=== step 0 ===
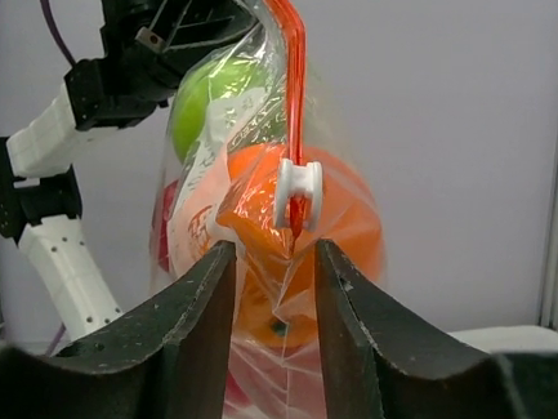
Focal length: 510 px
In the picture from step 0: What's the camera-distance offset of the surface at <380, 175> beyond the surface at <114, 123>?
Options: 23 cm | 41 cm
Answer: 41 cm
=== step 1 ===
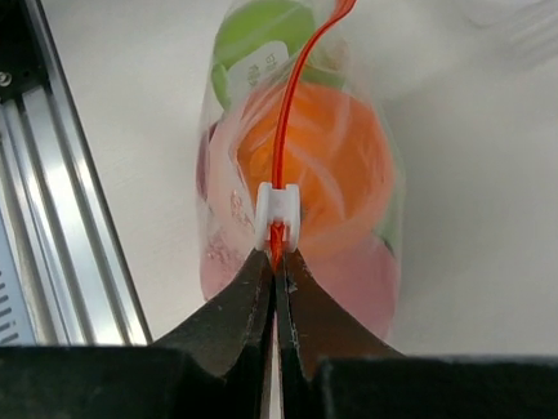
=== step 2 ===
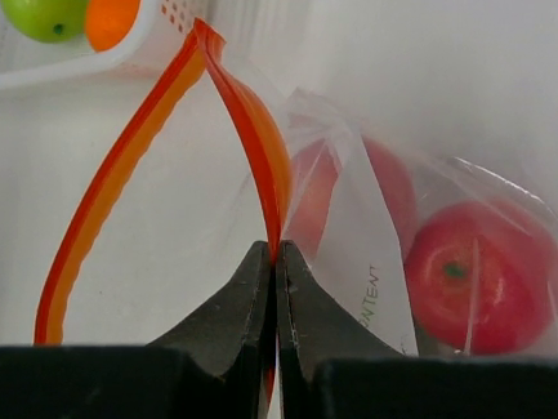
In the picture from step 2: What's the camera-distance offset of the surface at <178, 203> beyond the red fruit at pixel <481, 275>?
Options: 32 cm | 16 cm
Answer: 16 cm
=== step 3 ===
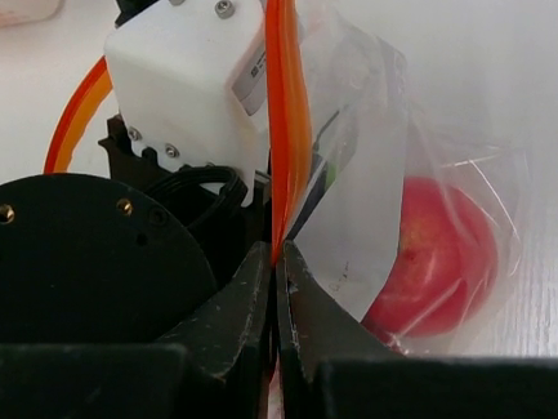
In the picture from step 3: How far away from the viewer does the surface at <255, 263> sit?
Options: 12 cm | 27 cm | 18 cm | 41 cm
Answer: 12 cm
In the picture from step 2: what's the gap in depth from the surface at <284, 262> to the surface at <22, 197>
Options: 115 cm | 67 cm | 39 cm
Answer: 39 cm
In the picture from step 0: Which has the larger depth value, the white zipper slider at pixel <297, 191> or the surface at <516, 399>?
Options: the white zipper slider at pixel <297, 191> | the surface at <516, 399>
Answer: the white zipper slider at pixel <297, 191>
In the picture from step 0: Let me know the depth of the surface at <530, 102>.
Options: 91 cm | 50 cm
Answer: 91 cm
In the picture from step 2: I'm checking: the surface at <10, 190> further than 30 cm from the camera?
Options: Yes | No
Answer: Yes
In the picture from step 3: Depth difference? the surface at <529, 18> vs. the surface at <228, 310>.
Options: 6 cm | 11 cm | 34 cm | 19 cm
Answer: 19 cm
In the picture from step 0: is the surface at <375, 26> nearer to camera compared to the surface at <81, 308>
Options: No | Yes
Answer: No
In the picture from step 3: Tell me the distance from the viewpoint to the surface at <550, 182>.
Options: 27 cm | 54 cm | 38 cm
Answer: 27 cm
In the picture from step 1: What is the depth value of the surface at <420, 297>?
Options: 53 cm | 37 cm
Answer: 37 cm
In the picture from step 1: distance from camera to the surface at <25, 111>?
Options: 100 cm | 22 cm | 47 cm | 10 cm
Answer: 47 cm
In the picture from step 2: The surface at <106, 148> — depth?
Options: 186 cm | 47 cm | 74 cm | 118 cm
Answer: 47 cm
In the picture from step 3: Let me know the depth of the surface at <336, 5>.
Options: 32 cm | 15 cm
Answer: 32 cm
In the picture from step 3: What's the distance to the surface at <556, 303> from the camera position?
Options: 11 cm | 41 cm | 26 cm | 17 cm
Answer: 26 cm
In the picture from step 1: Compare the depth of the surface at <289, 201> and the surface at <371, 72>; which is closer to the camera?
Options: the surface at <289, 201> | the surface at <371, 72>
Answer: the surface at <289, 201>
